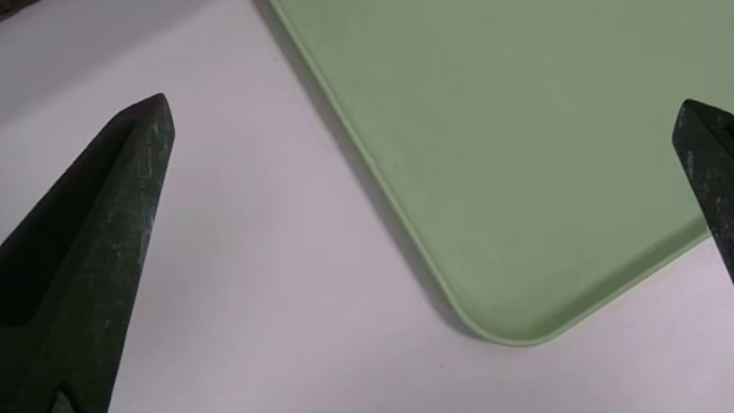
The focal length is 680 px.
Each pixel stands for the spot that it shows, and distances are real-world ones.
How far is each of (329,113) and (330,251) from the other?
6.7 centimetres

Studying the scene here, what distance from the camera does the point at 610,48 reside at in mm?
336

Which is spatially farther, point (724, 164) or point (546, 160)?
point (546, 160)

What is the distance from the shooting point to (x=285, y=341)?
323 mm

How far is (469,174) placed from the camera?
329mm

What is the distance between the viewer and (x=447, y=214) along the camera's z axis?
0.33m

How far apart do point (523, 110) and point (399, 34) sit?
0.239 ft

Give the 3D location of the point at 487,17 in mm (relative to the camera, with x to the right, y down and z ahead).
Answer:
(61, -97, 337)

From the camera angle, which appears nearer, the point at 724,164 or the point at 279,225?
the point at 724,164

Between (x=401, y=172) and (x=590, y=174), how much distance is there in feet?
0.30

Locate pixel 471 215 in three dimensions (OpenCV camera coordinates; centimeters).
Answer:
(5.0, 0.4, 32.7)

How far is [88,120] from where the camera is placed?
1.087 feet

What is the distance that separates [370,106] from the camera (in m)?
0.33

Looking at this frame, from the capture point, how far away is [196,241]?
326 mm

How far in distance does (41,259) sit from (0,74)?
0.30m

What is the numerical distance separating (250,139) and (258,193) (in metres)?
0.03

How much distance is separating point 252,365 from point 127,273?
0.23m

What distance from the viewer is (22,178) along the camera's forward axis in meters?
0.33

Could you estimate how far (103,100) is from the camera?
13.08 inches

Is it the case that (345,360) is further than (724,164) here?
Yes

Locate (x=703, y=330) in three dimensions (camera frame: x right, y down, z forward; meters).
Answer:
(0.159, 0.058, 0.324)
